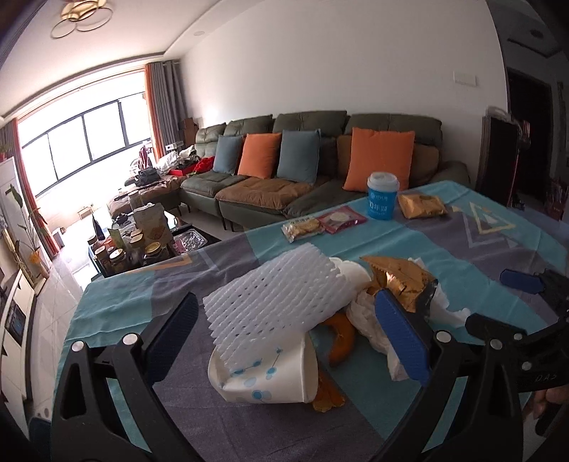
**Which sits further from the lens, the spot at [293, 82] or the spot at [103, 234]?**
Comparing the spot at [103, 234] with the spot at [293, 82], the object at greater depth is the spot at [293, 82].

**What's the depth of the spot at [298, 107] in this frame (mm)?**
The camera depth at the spot at [298, 107] is 1814 mm.

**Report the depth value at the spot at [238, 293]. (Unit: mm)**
The estimated depth of the spot at [238, 293] from the camera is 163 mm.

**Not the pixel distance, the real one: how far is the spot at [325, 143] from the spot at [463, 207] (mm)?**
The segment joining the spot at [325, 143] and the spot at [463, 207] has a length of 1227 mm.

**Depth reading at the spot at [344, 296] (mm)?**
In camera coordinates, the spot at [344, 296] has a depth of 151 mm.

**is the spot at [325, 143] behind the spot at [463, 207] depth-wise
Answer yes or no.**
yes

